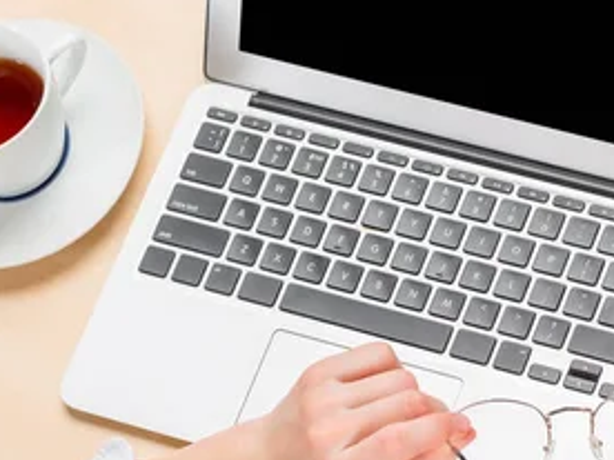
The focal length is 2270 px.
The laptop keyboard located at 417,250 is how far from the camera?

Its depth is about 1197 millimeters.

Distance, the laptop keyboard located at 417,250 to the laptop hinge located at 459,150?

Around 62 millimeters.

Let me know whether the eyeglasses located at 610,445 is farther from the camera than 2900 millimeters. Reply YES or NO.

NO

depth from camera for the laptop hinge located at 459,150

1218 millimeters or so.

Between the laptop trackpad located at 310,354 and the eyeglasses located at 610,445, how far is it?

Roughly 169 millimeters in a straight line.

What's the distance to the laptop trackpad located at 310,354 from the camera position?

Its depth is about 1194 millimeters.

